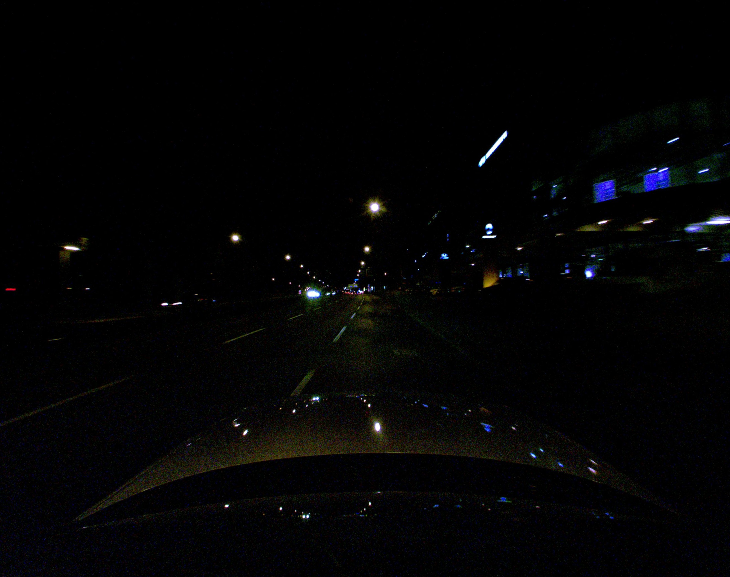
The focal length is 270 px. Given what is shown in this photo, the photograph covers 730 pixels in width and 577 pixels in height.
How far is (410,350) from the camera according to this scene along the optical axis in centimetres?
669

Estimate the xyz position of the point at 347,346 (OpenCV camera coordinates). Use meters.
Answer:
(-0.60, 1.54, 7.11)

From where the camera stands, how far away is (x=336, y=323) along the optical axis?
11.9m

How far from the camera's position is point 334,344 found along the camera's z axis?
7.62 meters

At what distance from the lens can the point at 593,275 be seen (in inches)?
462

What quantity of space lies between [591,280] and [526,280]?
9.96 metres

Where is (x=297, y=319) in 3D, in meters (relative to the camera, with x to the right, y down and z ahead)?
(-3.64, 1.62, 13.78)

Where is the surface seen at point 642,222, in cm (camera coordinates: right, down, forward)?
(2146, -497, 2150)

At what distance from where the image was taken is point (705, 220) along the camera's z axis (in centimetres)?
2145

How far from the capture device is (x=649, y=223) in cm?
2167

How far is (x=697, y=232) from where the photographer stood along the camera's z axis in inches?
1020

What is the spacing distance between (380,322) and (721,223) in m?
30.9

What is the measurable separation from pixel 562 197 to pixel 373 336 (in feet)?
19.4

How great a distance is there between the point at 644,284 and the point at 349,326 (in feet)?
36.6

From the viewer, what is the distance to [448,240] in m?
21.9

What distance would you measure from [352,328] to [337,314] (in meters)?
5.58

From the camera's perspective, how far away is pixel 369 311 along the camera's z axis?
1815 cm
